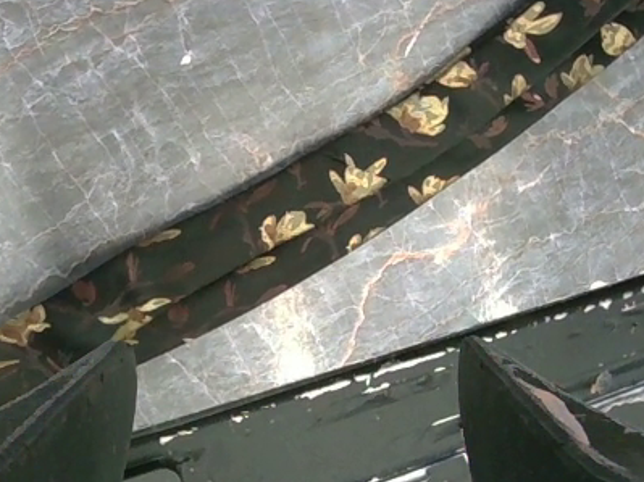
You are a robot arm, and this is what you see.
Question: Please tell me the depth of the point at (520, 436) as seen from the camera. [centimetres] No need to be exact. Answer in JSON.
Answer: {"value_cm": 10}

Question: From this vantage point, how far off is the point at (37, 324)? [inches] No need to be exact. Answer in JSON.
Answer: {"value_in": 10}

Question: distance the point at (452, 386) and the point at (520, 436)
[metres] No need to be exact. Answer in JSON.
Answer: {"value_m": 0.29}

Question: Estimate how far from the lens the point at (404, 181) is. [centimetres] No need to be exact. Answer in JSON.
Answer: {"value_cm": 34}

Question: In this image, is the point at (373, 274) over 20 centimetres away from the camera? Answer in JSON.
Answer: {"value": true}

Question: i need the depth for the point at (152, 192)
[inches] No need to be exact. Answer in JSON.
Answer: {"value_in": 12}

